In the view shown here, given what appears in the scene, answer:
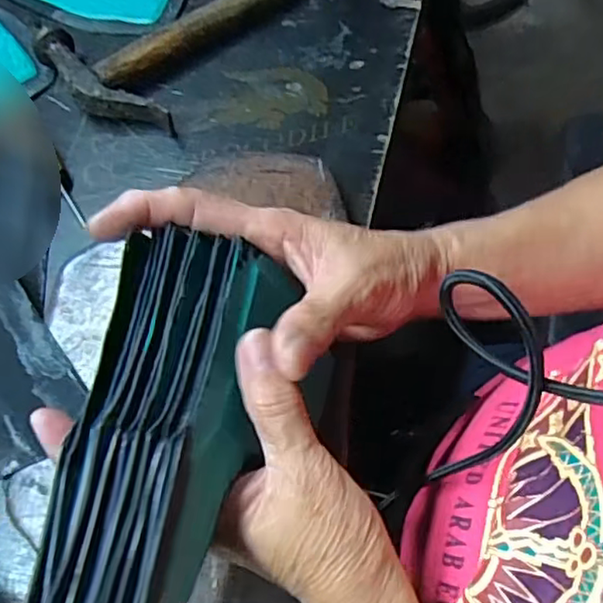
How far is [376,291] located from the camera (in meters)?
0.270

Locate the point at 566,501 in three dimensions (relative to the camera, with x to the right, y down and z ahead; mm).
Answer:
(99, 74, 221)

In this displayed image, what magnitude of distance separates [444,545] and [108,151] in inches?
13.08

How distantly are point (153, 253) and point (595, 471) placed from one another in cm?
19.5

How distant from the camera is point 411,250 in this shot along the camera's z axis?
0.292 m

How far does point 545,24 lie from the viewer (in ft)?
4.881

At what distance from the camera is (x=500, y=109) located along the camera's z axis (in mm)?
1357

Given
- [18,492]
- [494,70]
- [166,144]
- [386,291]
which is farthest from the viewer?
[494,70]

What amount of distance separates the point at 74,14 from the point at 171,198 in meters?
0.313

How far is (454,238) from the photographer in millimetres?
312

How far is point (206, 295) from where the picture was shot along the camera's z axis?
0.259 meters

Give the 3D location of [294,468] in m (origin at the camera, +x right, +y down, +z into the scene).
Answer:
(-0.003, 0.063, 0.228)

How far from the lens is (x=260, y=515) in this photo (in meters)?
0.231

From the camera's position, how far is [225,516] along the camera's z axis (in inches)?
9.02

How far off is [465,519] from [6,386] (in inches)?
9.72

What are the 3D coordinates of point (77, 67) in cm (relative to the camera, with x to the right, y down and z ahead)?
(-15.1, -15.6, 44.3)

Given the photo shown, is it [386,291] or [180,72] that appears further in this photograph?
[180,72]

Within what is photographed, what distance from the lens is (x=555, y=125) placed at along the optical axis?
132.2 centimetres

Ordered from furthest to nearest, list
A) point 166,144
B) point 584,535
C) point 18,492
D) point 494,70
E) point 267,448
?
point 494,70 → point 166,144 → point 18,492 → point 267,448 → point 584,535

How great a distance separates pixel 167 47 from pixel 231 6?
5.8 centimetres

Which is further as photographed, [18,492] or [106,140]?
[106,140]

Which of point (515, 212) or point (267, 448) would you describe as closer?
point (267, 448)

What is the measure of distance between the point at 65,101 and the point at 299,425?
33.9 centimetres
